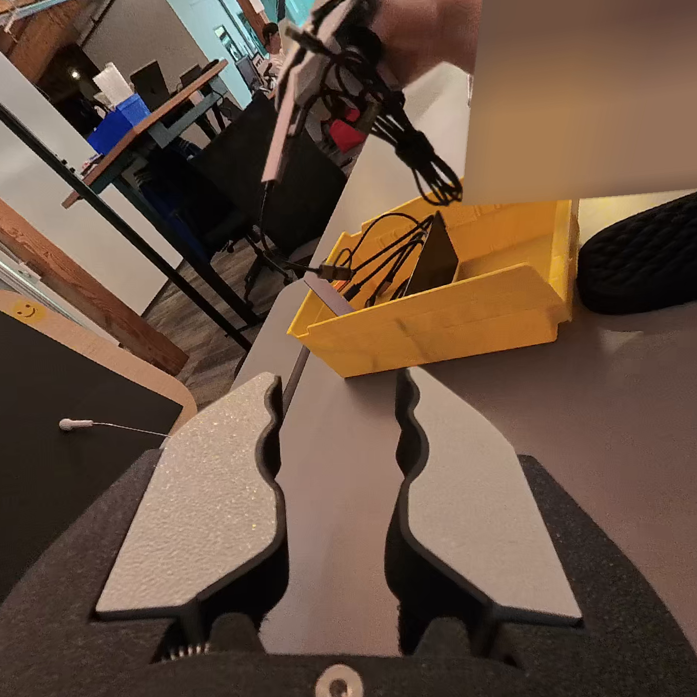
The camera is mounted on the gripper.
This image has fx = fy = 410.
0.8 m: is pixel (386,469) farther than that from the camera? (Y/N)
Answer: N
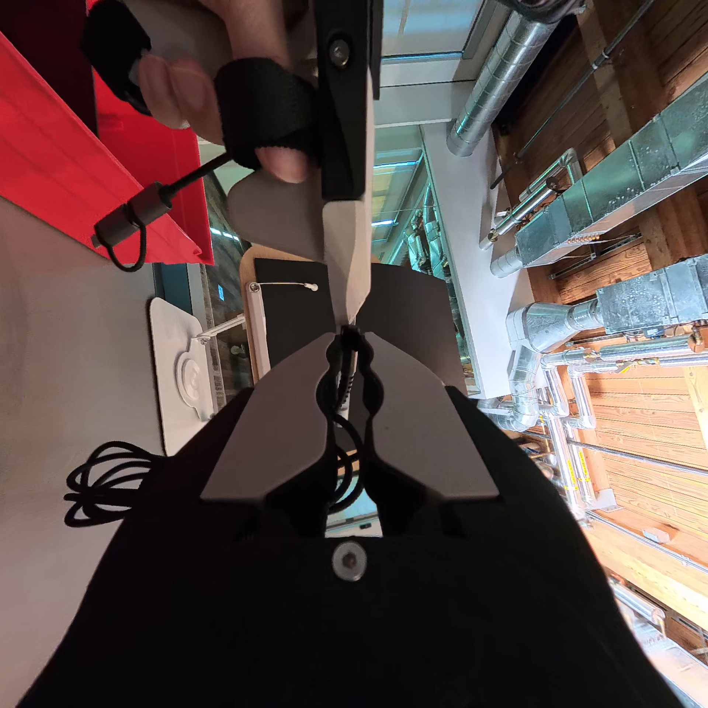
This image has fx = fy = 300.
0.6 m: is pixel (119,472) farther than that from the camera? (Y/N)
Answer: N
